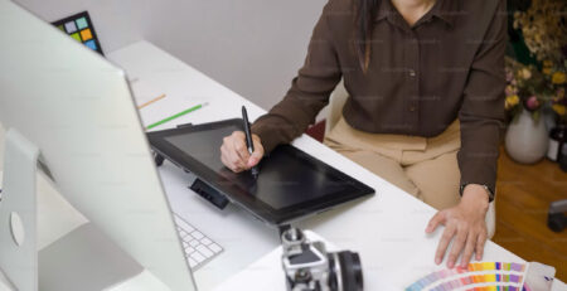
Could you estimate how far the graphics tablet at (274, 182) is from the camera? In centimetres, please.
Depth: 216.6 cm.
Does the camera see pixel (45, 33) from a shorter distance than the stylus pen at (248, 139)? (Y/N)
Y
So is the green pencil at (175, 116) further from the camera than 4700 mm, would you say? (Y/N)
N
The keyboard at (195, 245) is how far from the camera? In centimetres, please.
Roughly 209.4 cm from the viewpoint.
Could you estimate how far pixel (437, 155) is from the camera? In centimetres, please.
The camera is 249.4 cm from pixel (437, 155).
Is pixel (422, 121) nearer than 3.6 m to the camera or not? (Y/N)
Y
